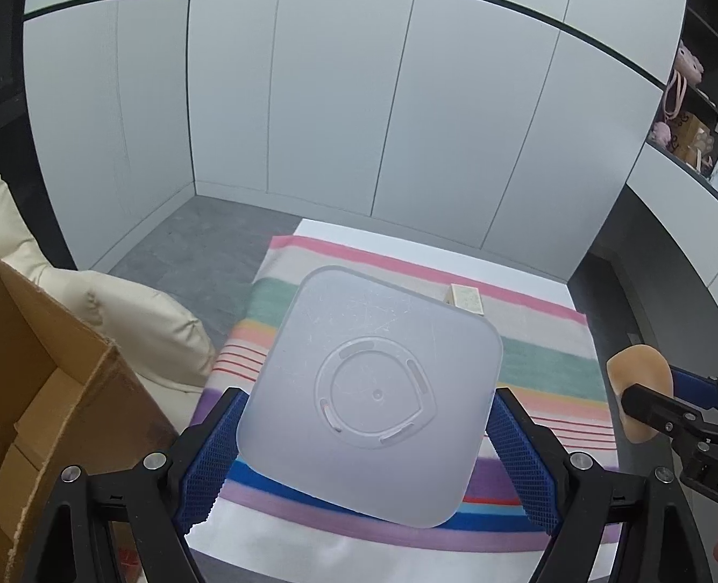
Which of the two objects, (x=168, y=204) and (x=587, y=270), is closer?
(x=168, y=204)

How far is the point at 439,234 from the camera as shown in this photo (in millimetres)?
1283

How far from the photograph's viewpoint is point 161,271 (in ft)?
3.514

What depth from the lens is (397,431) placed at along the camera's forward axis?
0.100 m

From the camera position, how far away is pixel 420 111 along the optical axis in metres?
0.981

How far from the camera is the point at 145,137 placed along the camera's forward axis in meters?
0.988

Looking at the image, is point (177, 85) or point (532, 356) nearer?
point (532, 356)

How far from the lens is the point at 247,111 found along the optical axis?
111.7 cm

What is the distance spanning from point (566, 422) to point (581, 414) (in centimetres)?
3.5

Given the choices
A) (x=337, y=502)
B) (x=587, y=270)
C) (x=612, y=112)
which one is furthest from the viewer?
(x=587, y=270)

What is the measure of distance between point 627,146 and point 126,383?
138.6 centimetres

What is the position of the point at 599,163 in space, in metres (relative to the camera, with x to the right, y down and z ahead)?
(0.846, -0.465, 0.872)

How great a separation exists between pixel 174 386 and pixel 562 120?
48.79 inches

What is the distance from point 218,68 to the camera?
100.2 centimetres

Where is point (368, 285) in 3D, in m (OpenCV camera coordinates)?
(0.004, -0.002, 0.120)

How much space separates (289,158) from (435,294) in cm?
99.0

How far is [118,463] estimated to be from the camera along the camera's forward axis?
18.0cm
